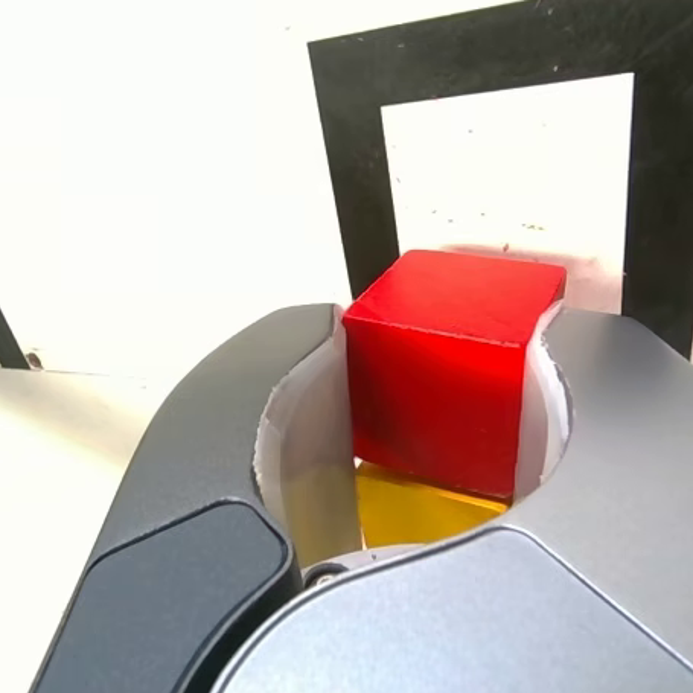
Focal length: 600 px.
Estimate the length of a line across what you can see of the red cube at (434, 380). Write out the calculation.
Physical span ≈ 5.4 cm
Edges: (411, 477), (466, 253)
Span in pixels = √((466 − 411)² + (477 − 253)²) = 231 px
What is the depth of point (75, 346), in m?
0.26
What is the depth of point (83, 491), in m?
0.31
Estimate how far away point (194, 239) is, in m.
0.20
